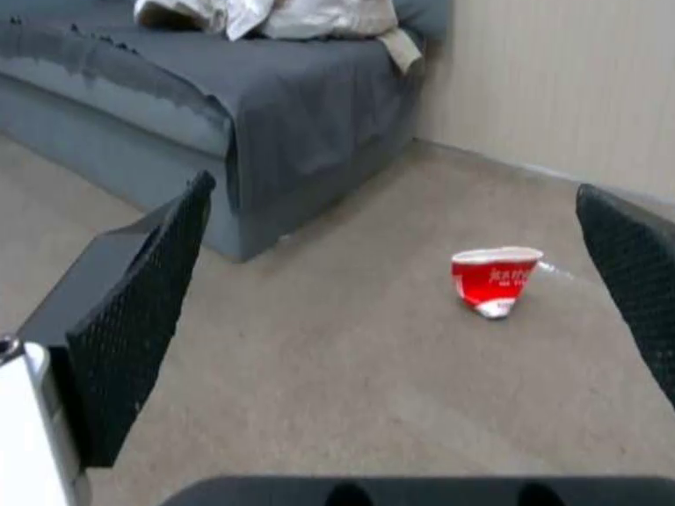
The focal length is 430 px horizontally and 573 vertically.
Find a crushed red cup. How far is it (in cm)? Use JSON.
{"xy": [489, 276], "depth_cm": 73.2}
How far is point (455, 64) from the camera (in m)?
1.290
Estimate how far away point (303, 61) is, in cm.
86.5
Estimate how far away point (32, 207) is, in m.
1.041
